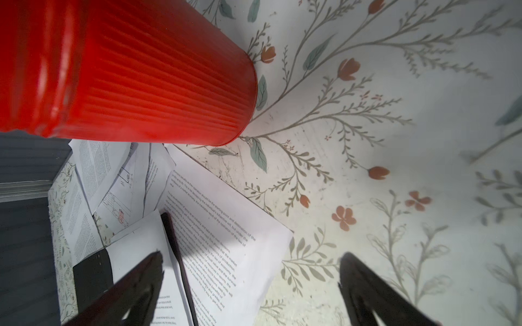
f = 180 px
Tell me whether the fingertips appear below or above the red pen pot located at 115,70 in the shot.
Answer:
below
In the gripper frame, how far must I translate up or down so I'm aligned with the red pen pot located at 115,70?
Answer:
up by 83 mm
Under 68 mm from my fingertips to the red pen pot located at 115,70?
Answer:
nope
